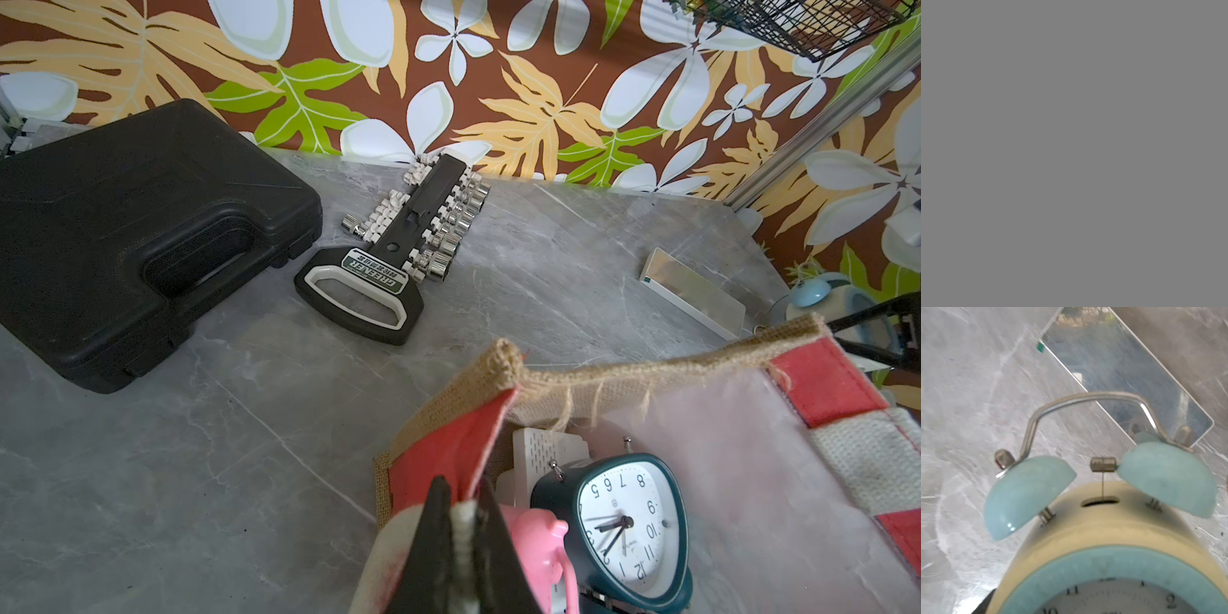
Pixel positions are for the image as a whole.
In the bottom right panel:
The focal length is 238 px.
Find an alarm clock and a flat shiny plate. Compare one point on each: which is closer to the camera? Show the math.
Alarm clock: pixel (1107, 577), depth ≈ 6.7 cm
Flat shiny plate: pixel (1124, 362), depth ≈ 20.7 cm
Comparison: 6.7 < 20.7
Answer: alarm clock
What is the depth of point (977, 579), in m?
0.233
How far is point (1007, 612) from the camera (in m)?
0.068
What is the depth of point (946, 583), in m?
0.233
